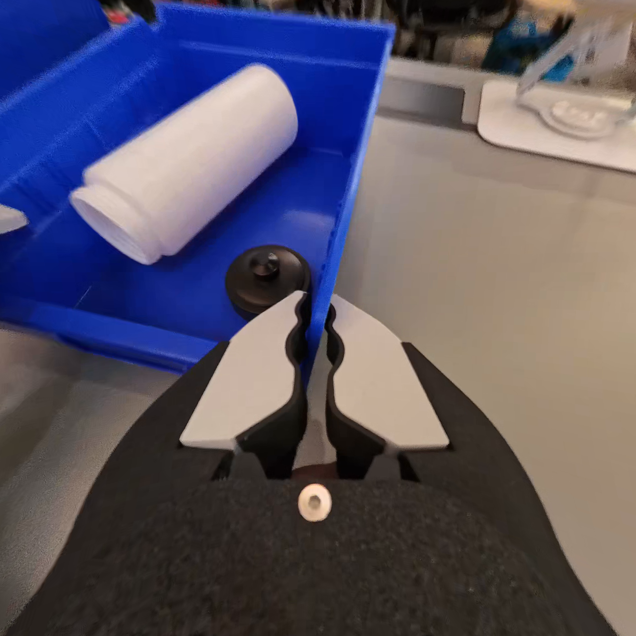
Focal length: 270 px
(1) how far is the black lid at (265, 275) from the blue bin at (325, 182) in real life
Solution: 15.1 centimeters.
(2) If you measured straight from the white bottle at (182, 172) to the grey table at (482, 275) with a ruler, what would you get?
Solution: 24.8 centimeters.
(3) Camera-to-black lid at (265, 275) range?
Solution: 18.5 centimeters.
(4) If I'm looking through this camera, how far away is the grey table at (482, 275)?
Solution: 22.8 centimeters.
(5) What's the depth to the white bottle at (182, 172)?
Solution: 18.9 centimeters.
(6) Tell me how far into the scene point (44, 168) sits, measured from the camera.
Solution: 17.8 centimeters.
(7) Do you think point (596, 508) or the blue bin at (325, 182) is closer to the camera?
Solution: Point (596, 508).
(8) How far apart are point (596, 508) and point (286, 460) in real space, point to point?
Solution: 17.6 centimeters.
